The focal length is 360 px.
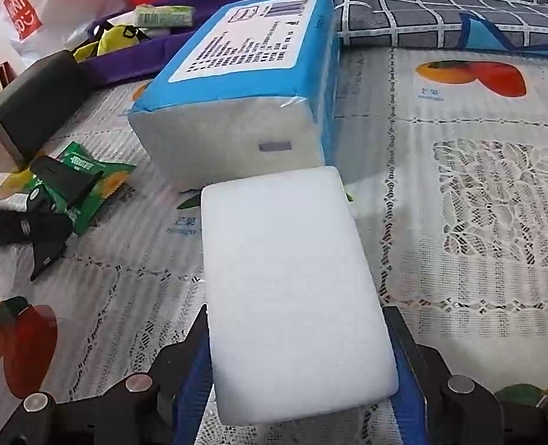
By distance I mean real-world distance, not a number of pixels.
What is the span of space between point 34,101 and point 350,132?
0.948 ft

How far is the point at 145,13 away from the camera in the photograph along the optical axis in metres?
0.358

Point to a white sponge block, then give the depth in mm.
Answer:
[287, 281], 102 mm

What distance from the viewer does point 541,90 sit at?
19.4 centimetres

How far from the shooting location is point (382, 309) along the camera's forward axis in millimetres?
103

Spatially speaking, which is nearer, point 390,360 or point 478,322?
point 390,360

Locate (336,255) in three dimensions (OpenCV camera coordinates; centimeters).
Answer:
(1.8, 1.0, 10.5)

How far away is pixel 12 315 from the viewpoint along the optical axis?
16.6 cm

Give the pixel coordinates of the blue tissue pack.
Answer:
(245, 58)

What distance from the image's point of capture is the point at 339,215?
11.3 cm

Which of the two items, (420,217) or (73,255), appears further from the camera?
(73,255)

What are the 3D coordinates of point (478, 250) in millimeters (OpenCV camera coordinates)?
(84, 12, 132)

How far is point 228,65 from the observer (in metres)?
0.159

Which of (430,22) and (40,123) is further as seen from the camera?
(40,123)

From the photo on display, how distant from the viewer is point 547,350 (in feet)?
0.320

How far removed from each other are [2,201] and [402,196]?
12.22 inches

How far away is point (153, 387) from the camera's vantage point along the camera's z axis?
0.238 ft

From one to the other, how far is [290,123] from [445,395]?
0.117 metres

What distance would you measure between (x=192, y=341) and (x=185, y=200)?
0.109m
